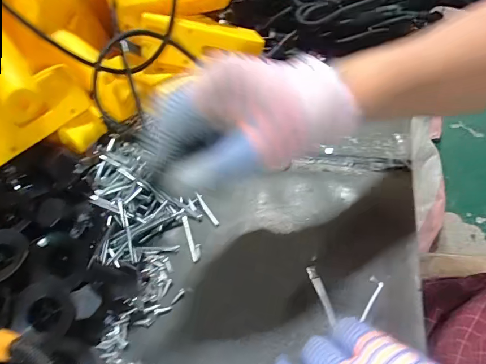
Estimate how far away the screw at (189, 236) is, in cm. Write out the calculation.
Edges: (185, 215), (197, 261)
Physical size ≈ 4.4 cm
Size in pixels = √((197 - 185)² + (261 - 215)²) = 48 px
Focal length ≈ 340 px
Depth = focal length × physical size / size in pixels = 340 × 4.4 / 48 = 31.2 cm
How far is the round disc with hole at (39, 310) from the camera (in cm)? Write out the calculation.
Edges: (44, 278), (44, 343)
Physical size ≈ 5.1 cm
Size in pixels = 343 - 278 = 65 px
Depth = focal length × physical size / size in pixels = 340 × 5.1 / 65 = 26.7 cm
